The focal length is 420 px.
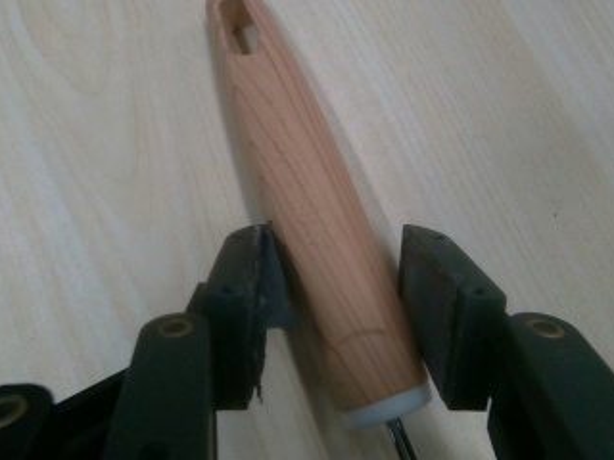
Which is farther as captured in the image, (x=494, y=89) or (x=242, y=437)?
(x=494, y=89)

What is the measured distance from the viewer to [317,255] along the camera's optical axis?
0.086 metres

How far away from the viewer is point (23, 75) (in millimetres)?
123

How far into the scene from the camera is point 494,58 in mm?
128

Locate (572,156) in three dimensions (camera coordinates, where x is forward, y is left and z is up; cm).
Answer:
(12.3, -7.7, 2.1)

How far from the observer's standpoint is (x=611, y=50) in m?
0.130

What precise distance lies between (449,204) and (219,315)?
0.256 ft

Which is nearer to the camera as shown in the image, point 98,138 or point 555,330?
point 555,330

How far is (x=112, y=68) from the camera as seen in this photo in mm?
124

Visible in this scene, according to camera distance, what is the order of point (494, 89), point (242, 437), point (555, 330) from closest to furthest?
point (555, 330)
point (242, 437)
point (494, 89)

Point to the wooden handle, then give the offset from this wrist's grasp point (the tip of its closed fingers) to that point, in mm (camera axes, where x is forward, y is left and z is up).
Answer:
(311, 230), offset (-25, 5, 6)

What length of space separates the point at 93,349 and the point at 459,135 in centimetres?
11.9

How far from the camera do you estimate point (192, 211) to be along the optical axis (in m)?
0.117

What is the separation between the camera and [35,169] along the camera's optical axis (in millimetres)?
118

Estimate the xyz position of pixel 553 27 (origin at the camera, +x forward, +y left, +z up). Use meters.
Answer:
(0.131, -0.077, 0.063)

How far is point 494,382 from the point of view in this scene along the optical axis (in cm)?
7.0

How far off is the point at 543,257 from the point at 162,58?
125 mm

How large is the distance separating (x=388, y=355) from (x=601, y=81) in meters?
0.111
